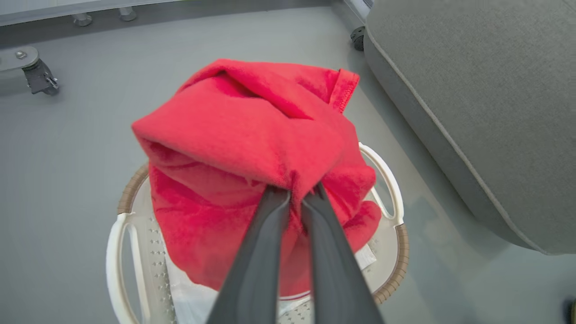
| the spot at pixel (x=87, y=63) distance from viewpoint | 44.4 cm |
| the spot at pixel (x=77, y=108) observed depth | 40.2 cm |
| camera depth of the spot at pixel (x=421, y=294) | 38.3 cm |
